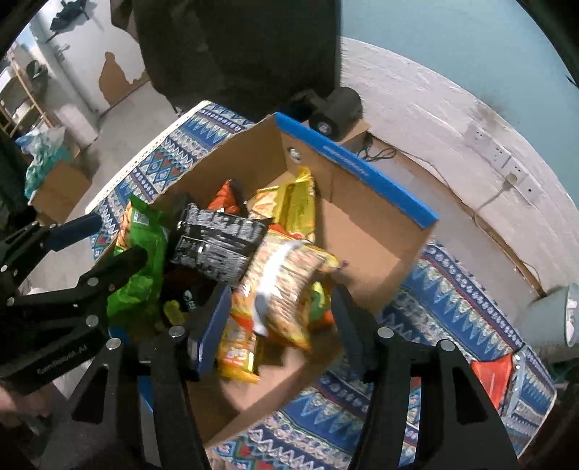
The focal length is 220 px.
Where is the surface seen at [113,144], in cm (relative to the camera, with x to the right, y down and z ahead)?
(-117.4, -63.2, 114.7)

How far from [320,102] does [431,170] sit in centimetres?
48.7

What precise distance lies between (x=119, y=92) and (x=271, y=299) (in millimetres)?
2496

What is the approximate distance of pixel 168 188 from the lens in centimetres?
21.7

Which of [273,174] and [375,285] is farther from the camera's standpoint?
[273,174]

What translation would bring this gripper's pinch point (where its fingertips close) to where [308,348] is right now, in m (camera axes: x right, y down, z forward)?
(0.019, 0.048, 0.018)

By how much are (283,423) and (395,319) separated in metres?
0.18

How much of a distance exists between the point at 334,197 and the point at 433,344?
23.9 centimetres

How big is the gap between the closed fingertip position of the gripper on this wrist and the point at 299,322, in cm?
3.6

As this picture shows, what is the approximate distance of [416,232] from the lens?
0.20 meters

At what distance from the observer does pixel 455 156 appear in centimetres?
55.5

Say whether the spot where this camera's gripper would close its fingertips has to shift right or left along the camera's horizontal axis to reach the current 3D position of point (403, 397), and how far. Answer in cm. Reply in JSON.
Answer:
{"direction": "right", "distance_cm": 3.3}

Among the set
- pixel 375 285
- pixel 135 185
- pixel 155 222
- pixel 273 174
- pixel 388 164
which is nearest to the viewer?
pixel 155 222

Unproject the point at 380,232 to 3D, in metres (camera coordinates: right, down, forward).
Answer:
(0.122, -0.002, 0.255)

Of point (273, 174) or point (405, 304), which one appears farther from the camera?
point (273, 174)

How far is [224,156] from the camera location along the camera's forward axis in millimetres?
246

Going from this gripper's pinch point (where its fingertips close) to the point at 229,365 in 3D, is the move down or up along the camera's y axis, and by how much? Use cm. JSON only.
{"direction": "down", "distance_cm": 8.3}

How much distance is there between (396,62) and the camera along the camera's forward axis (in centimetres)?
47.4

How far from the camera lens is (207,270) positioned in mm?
179

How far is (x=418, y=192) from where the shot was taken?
0.72m

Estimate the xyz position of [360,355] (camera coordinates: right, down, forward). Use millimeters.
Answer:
(29, 44, 68)

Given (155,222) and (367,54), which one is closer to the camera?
(155,222)

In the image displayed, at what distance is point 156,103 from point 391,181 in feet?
5.66

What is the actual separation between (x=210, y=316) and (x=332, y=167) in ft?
0.70

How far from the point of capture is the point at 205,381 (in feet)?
0.74

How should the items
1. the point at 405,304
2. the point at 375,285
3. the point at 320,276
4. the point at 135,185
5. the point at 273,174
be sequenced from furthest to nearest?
the point at 135,185, the point at 273,174, the point at 375,285, the point at 405,304, the point at 320,276

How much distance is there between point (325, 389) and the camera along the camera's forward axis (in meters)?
0.20
